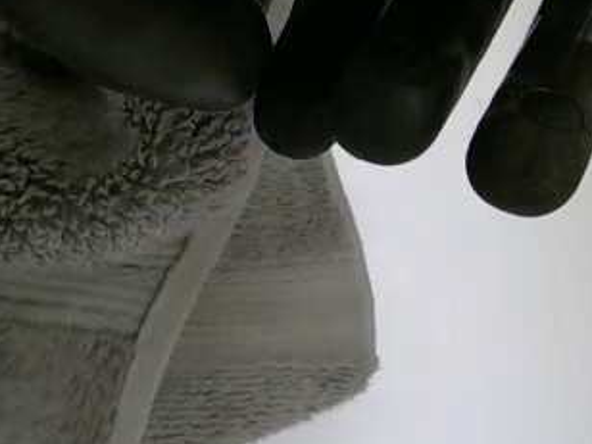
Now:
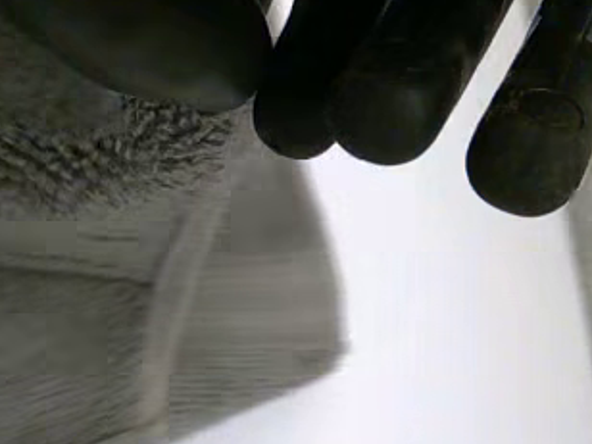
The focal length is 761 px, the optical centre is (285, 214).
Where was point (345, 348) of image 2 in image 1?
[375, 365]
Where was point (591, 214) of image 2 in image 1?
out of view
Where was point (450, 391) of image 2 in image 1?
[501, 406]
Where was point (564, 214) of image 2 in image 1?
out of view
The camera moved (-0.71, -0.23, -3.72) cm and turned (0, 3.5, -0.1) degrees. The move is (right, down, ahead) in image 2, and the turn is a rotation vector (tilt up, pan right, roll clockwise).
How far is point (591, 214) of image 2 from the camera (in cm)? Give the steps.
Same point in image 1: out of view, so can't triangulate
Estimated depth: about 65.4 cm
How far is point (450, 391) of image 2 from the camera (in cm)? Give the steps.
Same point in image 1: (501, 406)
Lens distortion: small
Without the rotation = (501, 406) rotated by (0, -3.5, 0.1) degrees = (451, 403)
Disparity in y = 403 - 391 = 12 px
Pixels from centre = 403 - 214 = 189 px
Depth = (focal length * move down - pixels from centre * move ahead) / disparity = (761 * (-0.23) - 189 * (-3.72)) / 12 = (-175.03 - (-703.08)) / 12 = 528.05 / 12 = 44.0 cm
